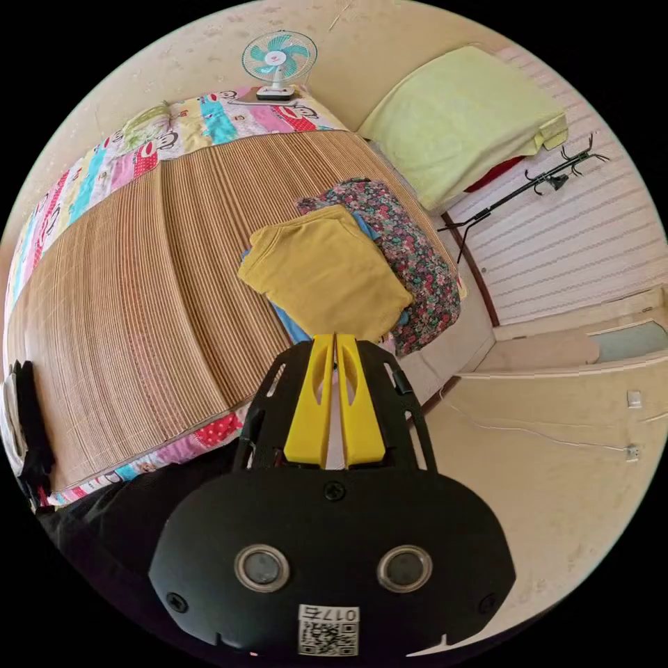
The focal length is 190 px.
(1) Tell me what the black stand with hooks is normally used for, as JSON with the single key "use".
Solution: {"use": "hanging coats and other clothes"}
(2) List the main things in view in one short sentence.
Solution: I can see a bed with a woven mat, a pile of folded fabric, an electric fan, a pale green cover, a wall socket and a gripper.
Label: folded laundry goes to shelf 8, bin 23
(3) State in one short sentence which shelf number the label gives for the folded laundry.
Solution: The label says shelf 8.
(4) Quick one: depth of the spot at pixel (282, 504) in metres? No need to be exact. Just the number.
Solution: 0.04
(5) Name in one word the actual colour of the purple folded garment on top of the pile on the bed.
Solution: Yellow
